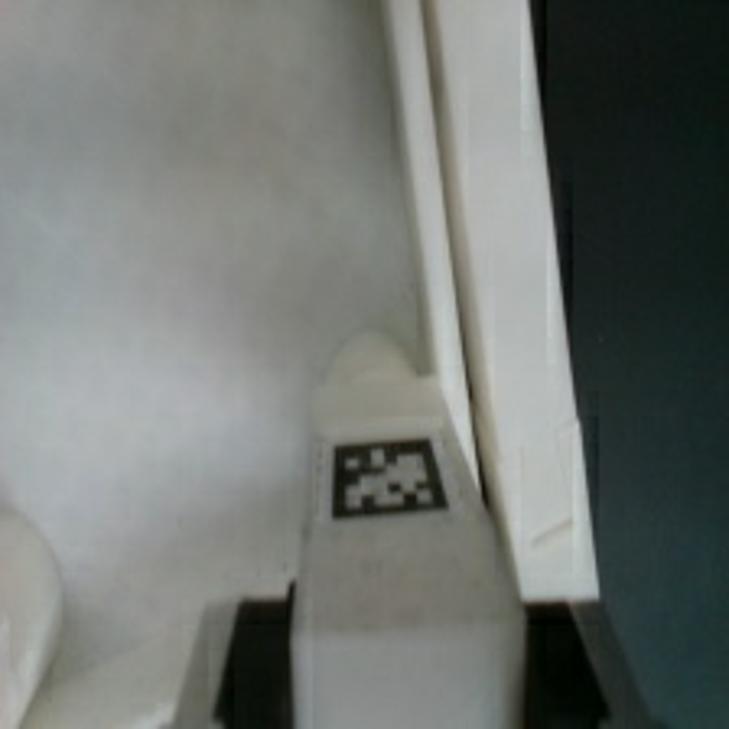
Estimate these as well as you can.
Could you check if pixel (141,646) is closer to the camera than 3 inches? Nope
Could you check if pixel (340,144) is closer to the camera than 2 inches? Nope
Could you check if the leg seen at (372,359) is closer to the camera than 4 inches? Nope
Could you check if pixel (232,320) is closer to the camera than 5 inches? Nope
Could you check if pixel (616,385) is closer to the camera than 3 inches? Nope
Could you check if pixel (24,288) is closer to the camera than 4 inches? Nope
